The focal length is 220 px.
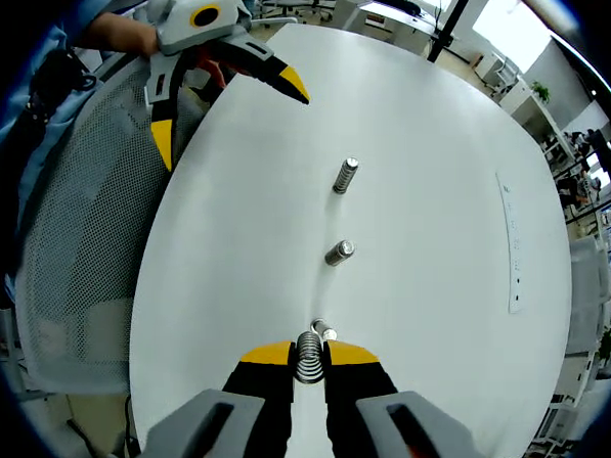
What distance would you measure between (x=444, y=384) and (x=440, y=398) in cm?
2.2

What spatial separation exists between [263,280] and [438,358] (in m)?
0.243

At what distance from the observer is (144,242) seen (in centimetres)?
24.0

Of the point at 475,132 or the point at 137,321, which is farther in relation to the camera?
the point at 475,132

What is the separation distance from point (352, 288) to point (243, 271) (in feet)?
0.387

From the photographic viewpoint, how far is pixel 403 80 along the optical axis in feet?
1.229

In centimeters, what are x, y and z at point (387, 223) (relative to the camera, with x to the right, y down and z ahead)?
(10.0, -0.8, 25.1)

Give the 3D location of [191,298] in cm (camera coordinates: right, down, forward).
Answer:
(-12.3, 7.3, 20.2)

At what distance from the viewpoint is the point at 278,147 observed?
0.269 metres

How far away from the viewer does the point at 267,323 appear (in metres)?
0.203

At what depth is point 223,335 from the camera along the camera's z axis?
193 mm

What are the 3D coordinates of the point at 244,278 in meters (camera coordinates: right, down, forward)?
(-0.064, 0.051, 0.215)

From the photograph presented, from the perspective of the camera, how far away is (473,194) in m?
0.288

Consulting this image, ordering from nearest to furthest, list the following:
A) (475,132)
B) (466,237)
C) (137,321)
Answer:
1. (137,321)
2. (466,237)
3. (475,132)

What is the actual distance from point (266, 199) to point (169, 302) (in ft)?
0.536

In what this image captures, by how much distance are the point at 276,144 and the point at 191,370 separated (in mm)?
296

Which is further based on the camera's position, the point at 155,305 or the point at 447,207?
the point at 447,207

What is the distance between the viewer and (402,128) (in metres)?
0.311

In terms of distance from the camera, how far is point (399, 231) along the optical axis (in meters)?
0.249

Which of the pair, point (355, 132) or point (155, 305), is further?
point (355, 132)

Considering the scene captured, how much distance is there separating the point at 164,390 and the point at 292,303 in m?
0.199

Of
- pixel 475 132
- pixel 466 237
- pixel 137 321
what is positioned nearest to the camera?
pixel 137 321

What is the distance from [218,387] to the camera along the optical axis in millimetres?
173
